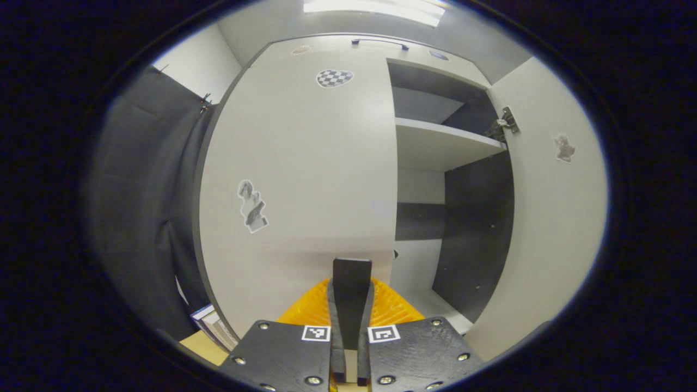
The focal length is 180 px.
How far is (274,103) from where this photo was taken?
0.606ft

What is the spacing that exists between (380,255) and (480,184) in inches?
13.43

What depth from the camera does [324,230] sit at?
6.70 inches

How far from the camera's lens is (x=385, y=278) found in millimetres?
164

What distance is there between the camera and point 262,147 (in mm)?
180

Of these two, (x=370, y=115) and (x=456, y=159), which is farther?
(x=456, y=159)

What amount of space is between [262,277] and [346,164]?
0.176 m

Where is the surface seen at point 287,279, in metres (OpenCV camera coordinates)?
(-0.067, 0.102, 0.167)

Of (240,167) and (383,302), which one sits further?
(240,167)

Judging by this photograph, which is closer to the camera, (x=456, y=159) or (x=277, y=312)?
(x=277, y=312)

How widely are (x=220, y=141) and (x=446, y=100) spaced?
1.612 ft

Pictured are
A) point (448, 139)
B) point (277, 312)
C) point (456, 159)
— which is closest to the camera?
point (277, 312)

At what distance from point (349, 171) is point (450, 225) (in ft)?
1.423

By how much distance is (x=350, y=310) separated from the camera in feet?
0.401

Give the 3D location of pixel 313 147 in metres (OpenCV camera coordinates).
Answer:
(-0.036, -0.062, 0.177)

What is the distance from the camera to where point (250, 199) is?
6.89 inches

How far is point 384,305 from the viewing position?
0.100 metres

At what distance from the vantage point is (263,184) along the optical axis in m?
0.176

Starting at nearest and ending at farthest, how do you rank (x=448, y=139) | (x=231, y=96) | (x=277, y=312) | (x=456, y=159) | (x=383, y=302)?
1. (x=383, y=302)
2. (x=277, y=312)
3. (x=231, y=96)
4. (x=448, y=139)
5. (x=456, y=159)

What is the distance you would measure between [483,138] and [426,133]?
12.1cm

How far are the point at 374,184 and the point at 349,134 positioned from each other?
0.223 feet

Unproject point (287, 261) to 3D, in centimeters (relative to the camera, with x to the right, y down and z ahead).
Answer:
(-6.5, 7.7, 16.8)

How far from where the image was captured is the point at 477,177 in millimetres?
335
